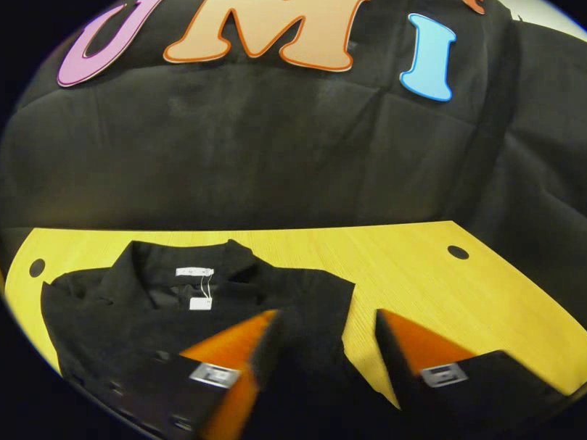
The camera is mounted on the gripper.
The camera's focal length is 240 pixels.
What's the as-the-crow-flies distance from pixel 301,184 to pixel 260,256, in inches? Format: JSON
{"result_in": 6.7}
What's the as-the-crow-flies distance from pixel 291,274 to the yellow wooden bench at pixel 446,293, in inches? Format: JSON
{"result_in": 9.4}
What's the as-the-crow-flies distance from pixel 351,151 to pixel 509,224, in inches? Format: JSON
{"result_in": 20.4}
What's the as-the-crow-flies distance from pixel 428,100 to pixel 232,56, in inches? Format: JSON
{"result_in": 16.1}
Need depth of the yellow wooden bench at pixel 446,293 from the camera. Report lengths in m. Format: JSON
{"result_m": 0.276}
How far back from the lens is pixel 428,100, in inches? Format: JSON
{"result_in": 14.7}
